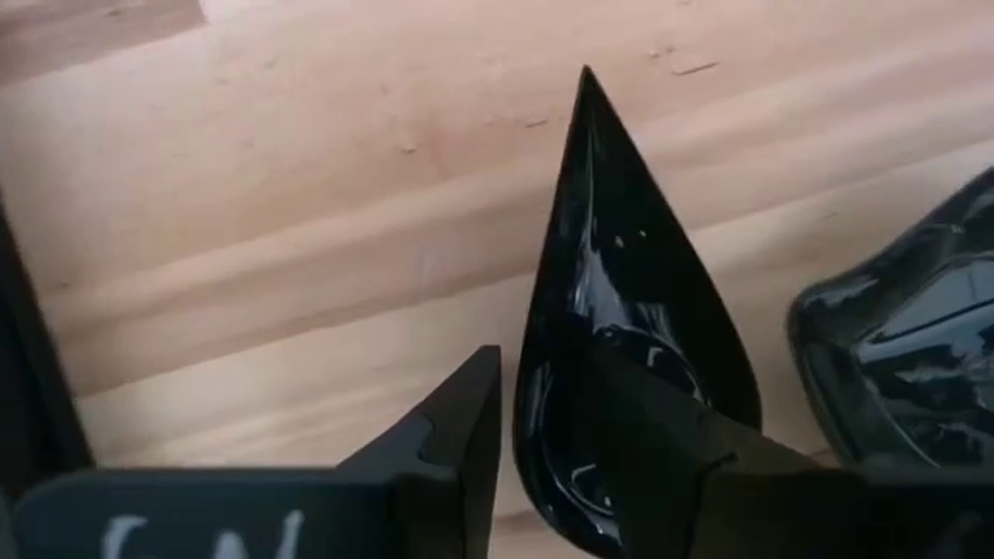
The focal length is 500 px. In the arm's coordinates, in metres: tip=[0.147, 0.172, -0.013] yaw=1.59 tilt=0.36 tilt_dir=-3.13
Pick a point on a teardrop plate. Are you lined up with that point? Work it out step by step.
Teardrop plate: pixel (623, 325)
Going straight down, the gripper lands at: (547, 372)
Gap right in the picture ≈ 0.012 m
Gap up in the picture ≈ 0.011 m
Picture right, in the arm's axes = (cos(yaw), sin(yaw)) = (cos(1.59), sin(1.59)) = (-0.019, 1.000)
Picture up, in the arm's axes = (-sin(yaw), cos(yaw)) = (-1.000, -0.019)
Move = gap right · picture right + gap up · picture up = 0.012 · (-0.019, 1.000) + 0.011 · (-1.000, -0.019) = (-0.011, 0.012) m
Target = tip + move = (0.147, 0.172) + (-0.011, 0.012) = (0.136, 0.184) m
Distance to move = √((-0.011)² + 0.012²) = 0.016 m
Lined up (within 0.02 m)? 0.016 < 0.02, so yes
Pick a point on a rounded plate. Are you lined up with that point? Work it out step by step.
Rounded plate: pixel (910, 350)
Going straight down, the gripper lands at: (547, 372)
Gap right in the picture ≈ 0.061 m
Gap up in the picture ≈ 0.007 m
Picture right, in the arm's axes = (cos(yaw), sin(yaw)) = (cos(1.59), sin(1.59)) = (-0.019, 1.000)
Picture up, in the arm's axes = (-sin(yaw), cos(yaw)) = (-1.000, -0.019)
Move = gap right · picture right + gap up · picture up = 0.061 · (-0.019, 1.000) + 0.007 · (-1.000, -0.019) = (-0.008, 0.061) m
Target = tip + move = (0.147, 0.172) + (-0.008, 0.061) = (0.139, 0.233) m
Distance to move = √((-0.008)² + 0.061²) = 0.062 m
Lined up (within 0.02 m)? 0.062 ≥ 0.02, so no
